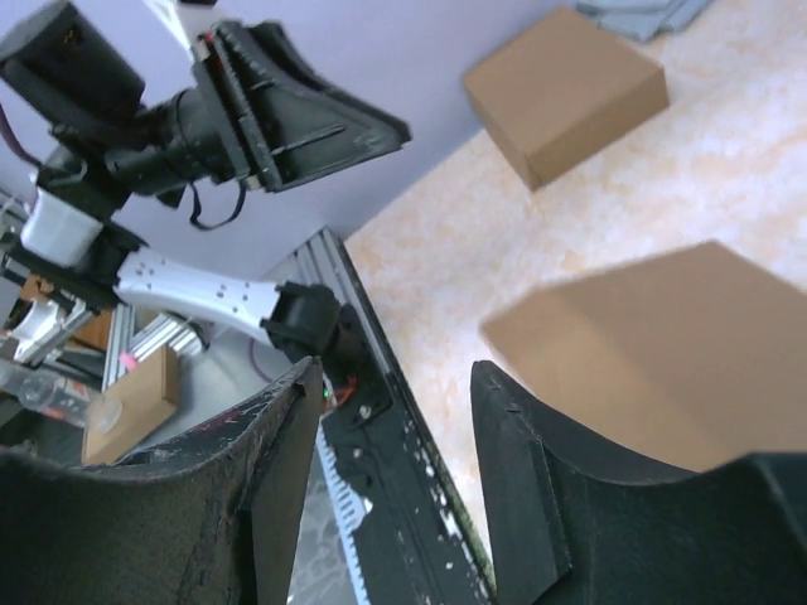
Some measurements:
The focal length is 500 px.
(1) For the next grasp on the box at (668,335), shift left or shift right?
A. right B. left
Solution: A
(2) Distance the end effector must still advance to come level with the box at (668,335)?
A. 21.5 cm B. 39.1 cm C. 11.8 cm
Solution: C
